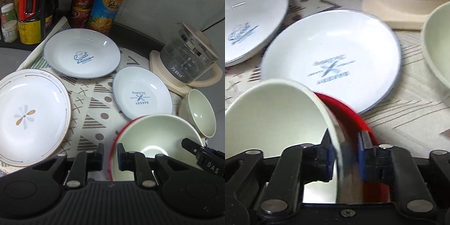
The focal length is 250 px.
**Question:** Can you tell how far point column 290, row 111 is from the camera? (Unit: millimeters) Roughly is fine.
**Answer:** 191 mm

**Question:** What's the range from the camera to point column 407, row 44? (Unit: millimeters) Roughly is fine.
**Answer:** 306 mm

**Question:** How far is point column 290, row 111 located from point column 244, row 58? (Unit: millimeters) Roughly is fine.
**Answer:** 170 mm

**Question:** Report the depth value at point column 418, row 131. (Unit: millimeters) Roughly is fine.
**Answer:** 251 mm

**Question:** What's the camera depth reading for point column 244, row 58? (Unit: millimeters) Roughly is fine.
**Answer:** 316 mm

